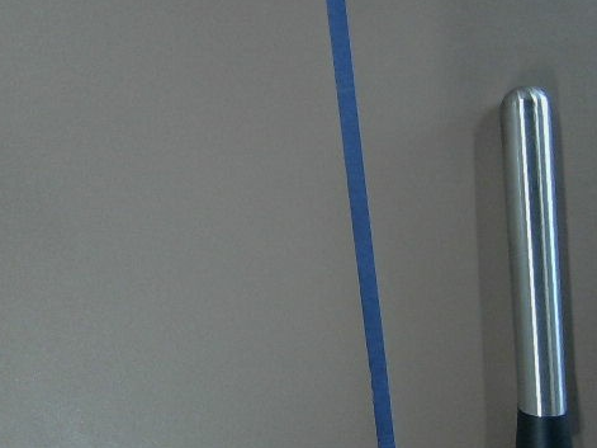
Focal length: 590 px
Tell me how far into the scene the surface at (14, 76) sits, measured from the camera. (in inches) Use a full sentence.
The estimated depth of the surface at (14, 76) from the camera is 12.4 in.
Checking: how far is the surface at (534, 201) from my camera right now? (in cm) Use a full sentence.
Measured from the camera, the surface at (534, 201) is 30.6 cm away.
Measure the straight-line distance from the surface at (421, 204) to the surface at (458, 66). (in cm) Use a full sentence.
Taking depth into account, the surface at (421, 204) and the surface at (458, 66) are 7.6 cm apart.
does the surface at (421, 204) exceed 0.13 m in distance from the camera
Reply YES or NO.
YES
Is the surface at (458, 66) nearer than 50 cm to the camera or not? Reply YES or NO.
YES
